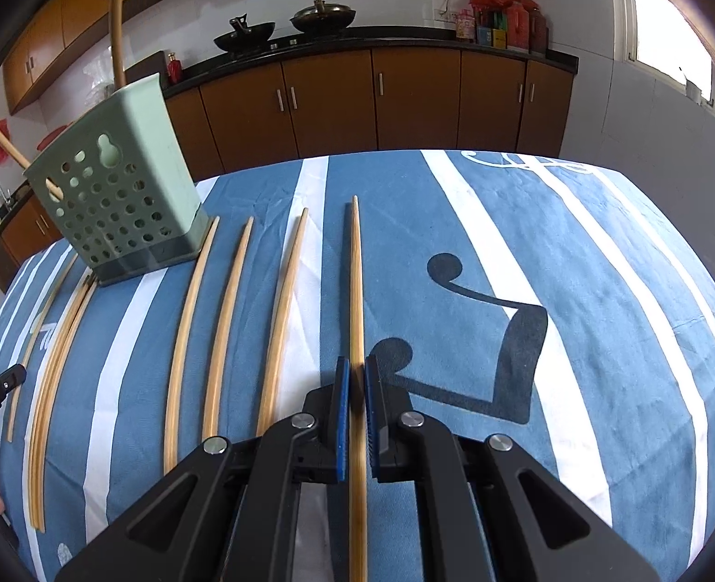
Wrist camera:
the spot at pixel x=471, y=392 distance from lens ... 115 mm
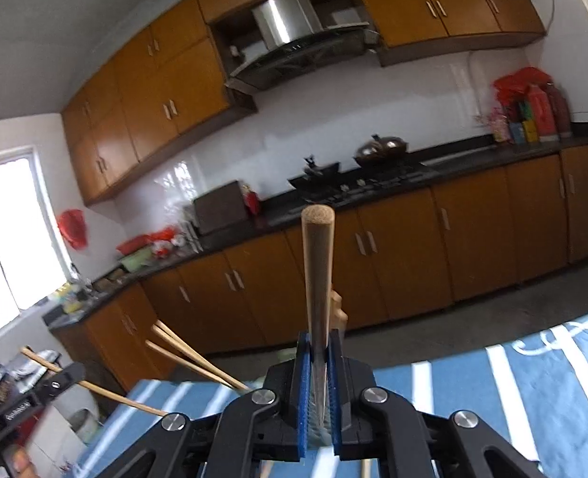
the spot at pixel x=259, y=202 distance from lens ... 2004 mm
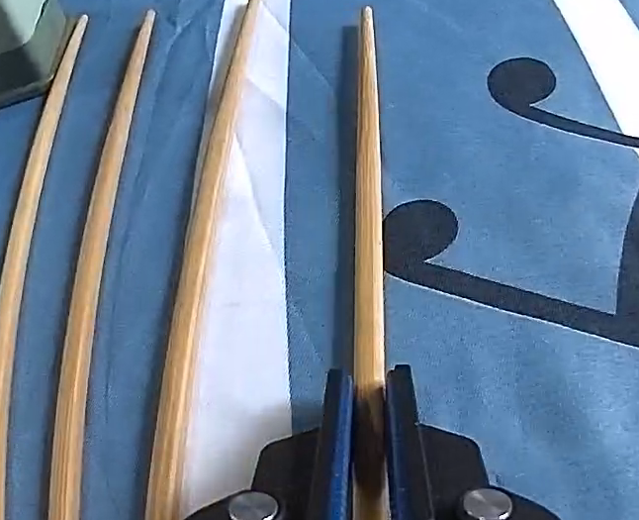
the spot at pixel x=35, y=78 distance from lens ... 216 mm
